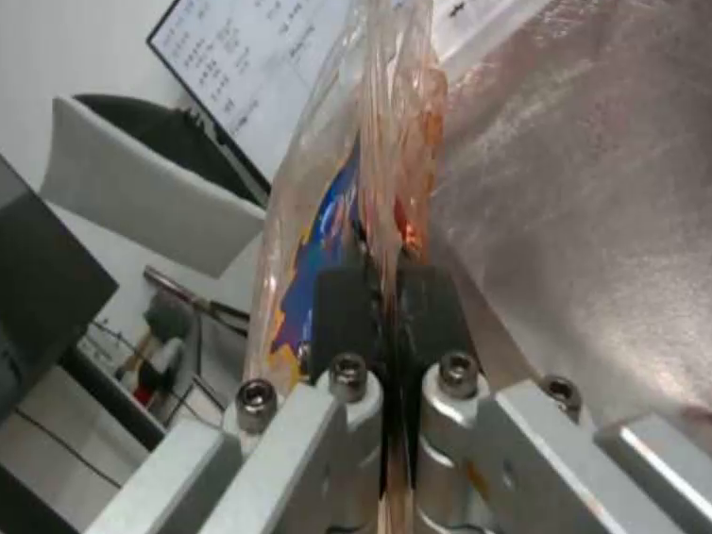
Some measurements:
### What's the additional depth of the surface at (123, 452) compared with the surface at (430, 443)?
That's about 1.04 metres.

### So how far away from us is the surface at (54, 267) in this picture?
About 1.03 metres.

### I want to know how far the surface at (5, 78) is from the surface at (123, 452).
~1.82 metres

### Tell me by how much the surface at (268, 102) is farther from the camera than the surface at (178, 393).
Something like 0.69 metres.

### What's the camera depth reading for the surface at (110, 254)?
2.39 metres or so.

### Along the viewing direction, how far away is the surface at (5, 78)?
About 2.12 metres.

